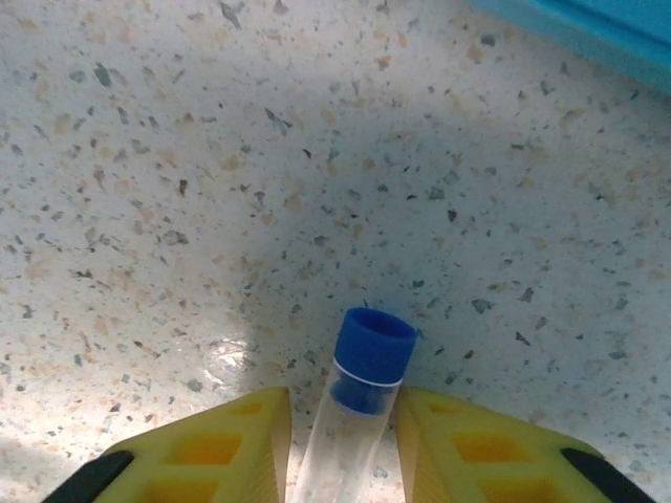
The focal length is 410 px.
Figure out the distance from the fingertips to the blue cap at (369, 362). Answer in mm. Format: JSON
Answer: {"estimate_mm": 18}
